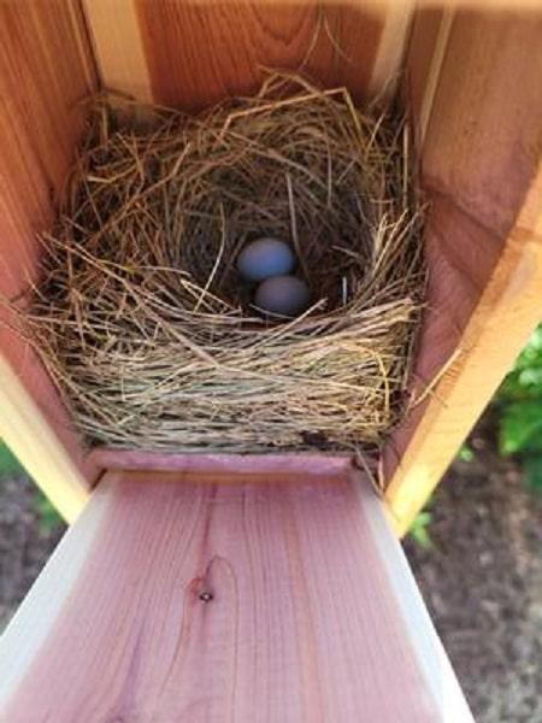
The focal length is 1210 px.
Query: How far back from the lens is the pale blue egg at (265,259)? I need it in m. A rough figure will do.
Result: 0.44 m.
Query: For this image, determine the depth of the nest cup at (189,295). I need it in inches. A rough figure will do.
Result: Around 16 in.
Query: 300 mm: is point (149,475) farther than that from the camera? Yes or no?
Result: Yes.
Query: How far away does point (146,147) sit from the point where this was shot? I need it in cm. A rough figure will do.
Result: Close to 42 cm.
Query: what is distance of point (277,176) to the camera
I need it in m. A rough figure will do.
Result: It's roughly 0.45 m from the lens.
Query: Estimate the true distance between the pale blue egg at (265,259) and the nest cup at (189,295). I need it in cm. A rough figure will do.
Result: Around 5 cm.
